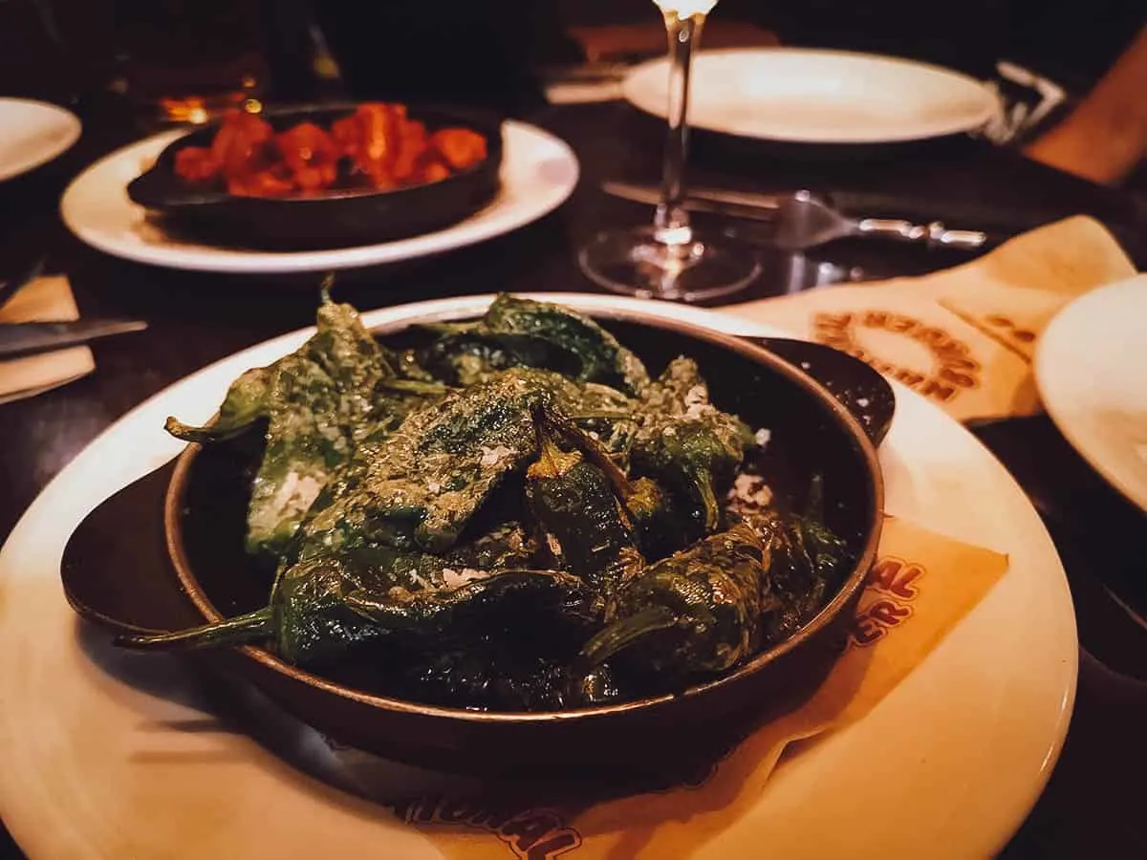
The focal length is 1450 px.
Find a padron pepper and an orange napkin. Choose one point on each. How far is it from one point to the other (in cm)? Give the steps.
Padron pepper: at (368, 607), depth ~ 32.7 cm
Orange napkin: at (959, 315), depth ~ 51.0 cm
Gap across the image ~ 19.9 cm
Depth gap = 51.0 - 32.7 = 18.3 cm
Distance = sqrt(gap across the image**2 + depth gap**2) = sqrt(19.9**2 + 18.3**2) = 27.0 cm
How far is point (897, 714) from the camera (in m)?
0.342
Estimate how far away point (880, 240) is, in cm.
58.4
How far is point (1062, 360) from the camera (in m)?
0.439
